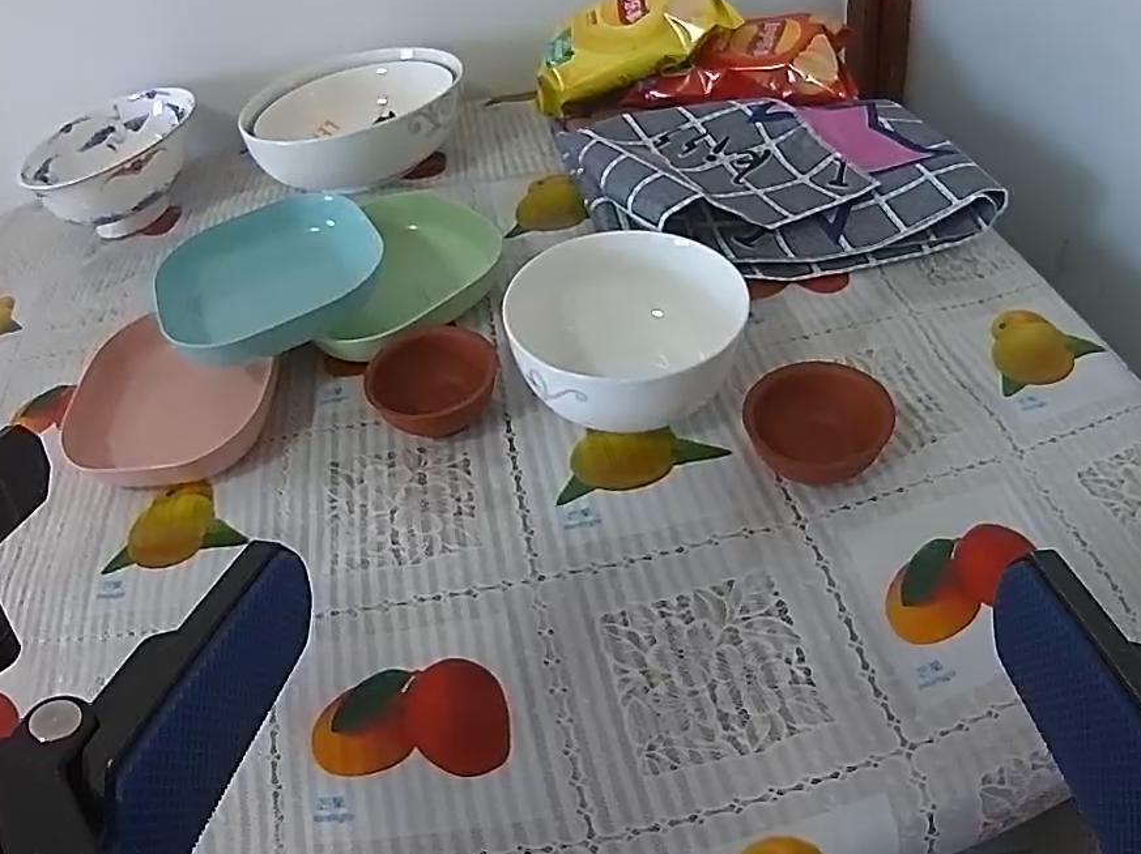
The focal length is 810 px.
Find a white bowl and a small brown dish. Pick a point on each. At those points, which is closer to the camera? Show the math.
White bowl: pixel (620, 324), depth ≈ 44.3 cm
Small brown dish: pixel (816, 419), depth ≈ 39.4 cm
Compare the depths: 39.4 < 44.3
Closer to the camera: small brown dish
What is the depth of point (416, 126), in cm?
58.3
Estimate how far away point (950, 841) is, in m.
0.255
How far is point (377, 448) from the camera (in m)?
0.409
